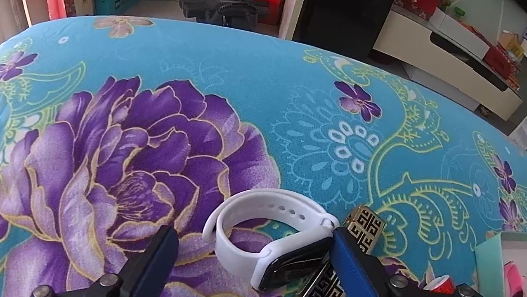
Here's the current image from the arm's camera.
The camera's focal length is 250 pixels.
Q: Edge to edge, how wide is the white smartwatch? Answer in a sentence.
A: From the image, the width of the white smartwatch is estimated at 5.8 centimetres.
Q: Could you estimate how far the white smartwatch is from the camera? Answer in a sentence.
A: The white smartwatch is at a depth of 10.0 centimetres.
